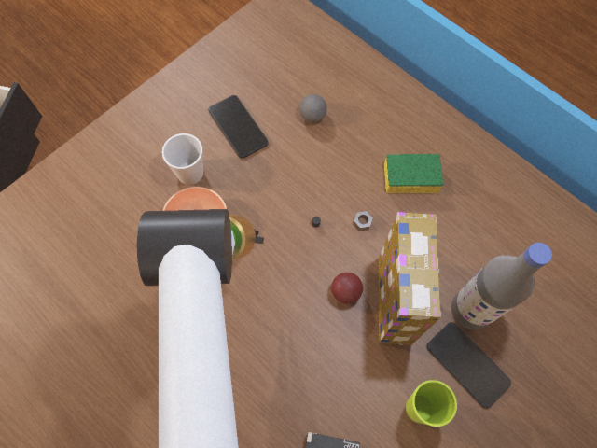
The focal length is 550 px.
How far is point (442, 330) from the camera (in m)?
0.976
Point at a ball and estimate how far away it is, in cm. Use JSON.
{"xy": [312, 108], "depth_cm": 110.3}
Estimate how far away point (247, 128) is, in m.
1.135
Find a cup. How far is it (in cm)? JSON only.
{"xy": [432, 404], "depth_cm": 92.8}
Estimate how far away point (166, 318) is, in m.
0.575
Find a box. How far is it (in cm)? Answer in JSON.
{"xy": [409, 279], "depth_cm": 79.9}
